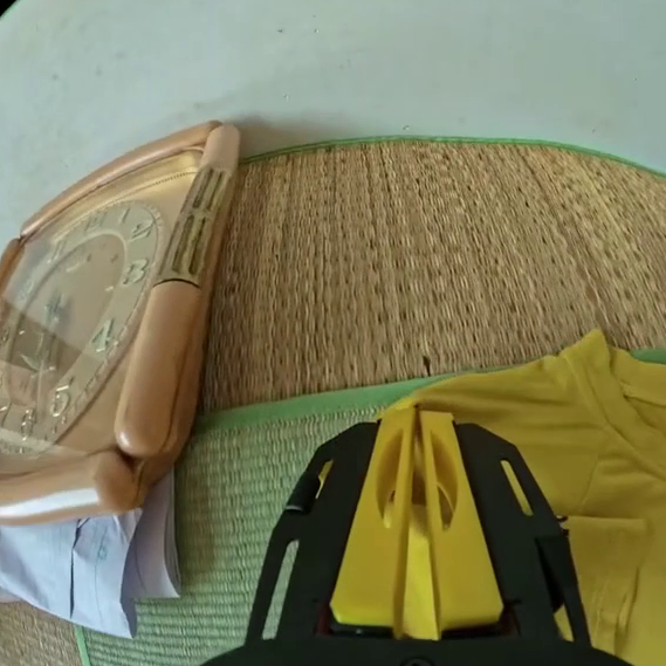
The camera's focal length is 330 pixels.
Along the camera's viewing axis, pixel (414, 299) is 19.3 cm out.
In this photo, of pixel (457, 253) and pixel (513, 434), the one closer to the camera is pixel (513, 434).
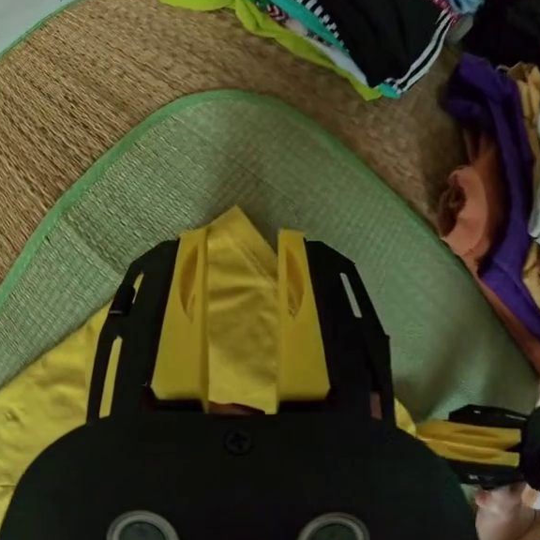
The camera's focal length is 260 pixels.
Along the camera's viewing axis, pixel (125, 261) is 14.7 cm out.
